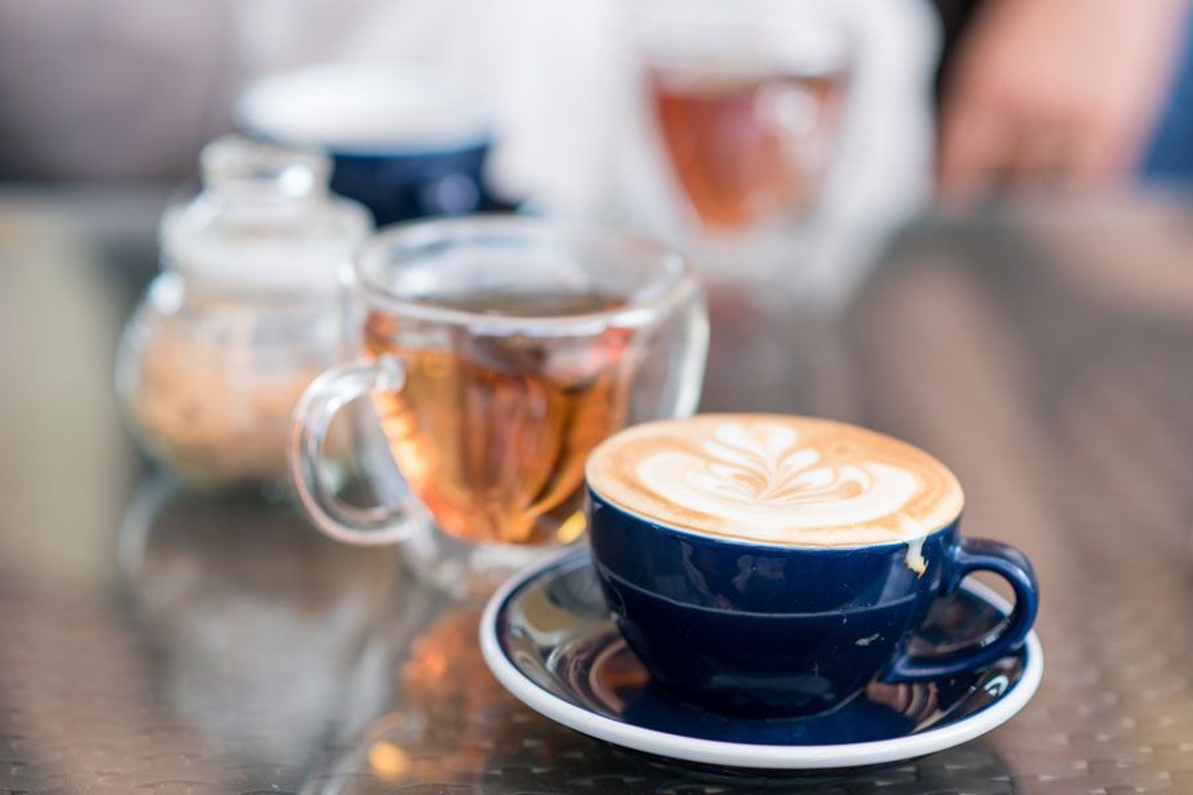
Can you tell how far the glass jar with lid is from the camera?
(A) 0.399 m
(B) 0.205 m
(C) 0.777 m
C
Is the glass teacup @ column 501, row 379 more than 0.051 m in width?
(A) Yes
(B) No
A
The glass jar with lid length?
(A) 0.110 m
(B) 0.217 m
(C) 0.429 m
A
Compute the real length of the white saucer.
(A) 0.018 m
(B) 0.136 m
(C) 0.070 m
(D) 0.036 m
B
